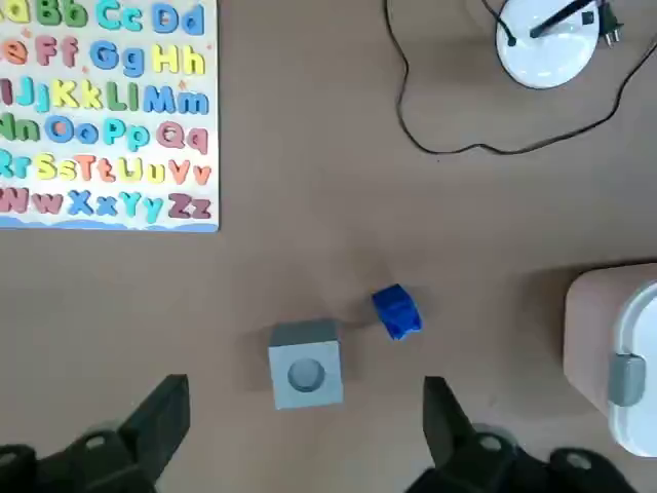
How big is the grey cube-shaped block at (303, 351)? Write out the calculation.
Real size: about 11.5 cm
Endpoints: (301, 321), (309, 406)
Size in the image = sqrt((309 - 301)^2 + (406 - 321)^2) = 85 px
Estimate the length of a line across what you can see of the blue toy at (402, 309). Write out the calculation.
Real size: about 4.8 cm
Endpoints: (381, 319), (415, 304)
Size in the image = sqrt((415 - 381)^2 + (319 - 304)^2) = 37 px
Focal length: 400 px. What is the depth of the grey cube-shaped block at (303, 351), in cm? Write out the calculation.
Distance = focal length * real size / size in the image = 400 * 11.5 / 85 = 54.1 cm
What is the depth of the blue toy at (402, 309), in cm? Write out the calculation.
Distance = focal length * real size / size in the image = 400 * 4.8 / 37 = 51.9 cm
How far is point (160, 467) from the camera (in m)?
0.12
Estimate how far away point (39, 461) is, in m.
0.10
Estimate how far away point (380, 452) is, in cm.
64.3
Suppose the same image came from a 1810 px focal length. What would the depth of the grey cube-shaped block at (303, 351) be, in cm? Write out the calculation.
Distance = focal length * real size / size in the image = 1810 * 11.5 / 85 = 244.9 cm
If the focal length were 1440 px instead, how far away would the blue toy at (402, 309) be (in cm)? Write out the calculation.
Distance = focal length * real size / size in the image = 1440 * 4.8 / 37 = 186.8 cm
